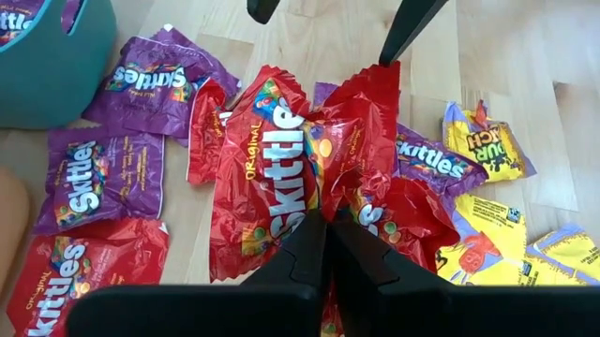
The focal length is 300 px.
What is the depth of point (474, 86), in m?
0.274
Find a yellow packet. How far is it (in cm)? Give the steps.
Position in the image: (488, 145)
Edges: (446, 110), (526, 176)
Span in the image = √((526 - 446)² + (176 - 110)²) = 104 px
Real span ≈ 7.8 cm
Distance = focal length × real span / span in the image = 300 × 7.8 / 104 = 22.5 cm
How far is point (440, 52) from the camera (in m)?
0.285
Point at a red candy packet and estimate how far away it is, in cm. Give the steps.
Position in the image: (209, 117)
Edges: (193, 184), (218, 85)
Span in the image = √((218 - 193)² + (184 - 85)²) = 102 px
Real span ≈ 7.5 cm
Distance = focal length × real span / span in the image = 300 × 7.5 / 102 = 22.1 cm
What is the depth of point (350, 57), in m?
0.269
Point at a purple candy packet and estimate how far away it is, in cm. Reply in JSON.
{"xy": [105, 162], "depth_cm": 19.6}
